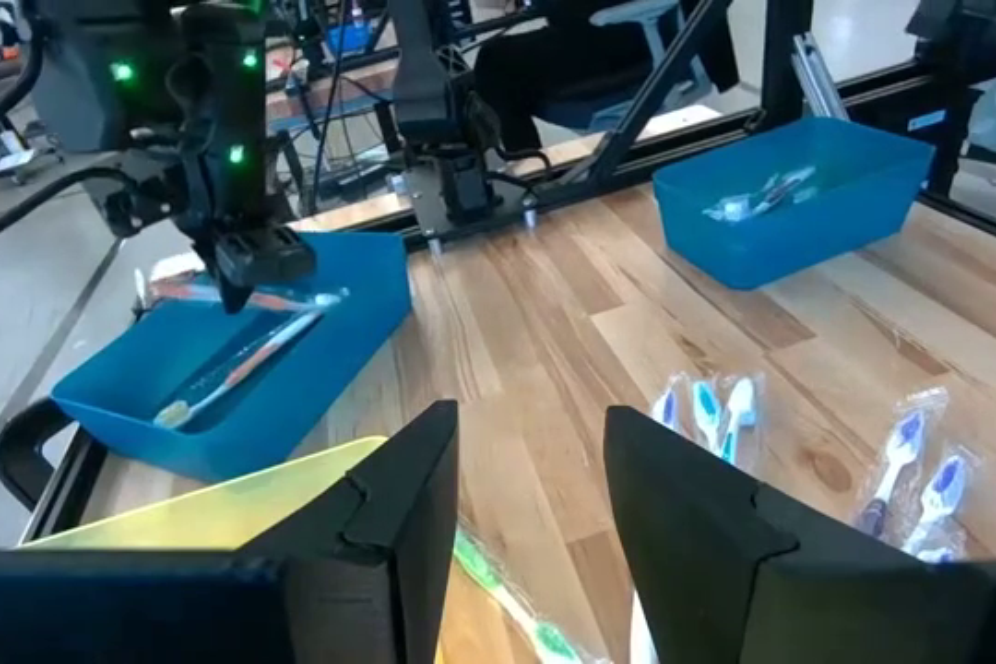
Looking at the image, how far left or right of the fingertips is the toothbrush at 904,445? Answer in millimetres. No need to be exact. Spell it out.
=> Two hundred twenty millimetres right
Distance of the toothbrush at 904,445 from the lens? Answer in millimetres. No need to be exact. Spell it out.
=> Three hundred twenty-one millimetres
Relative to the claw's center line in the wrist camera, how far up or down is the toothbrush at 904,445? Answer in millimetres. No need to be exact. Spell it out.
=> One hundred nine millimetres down
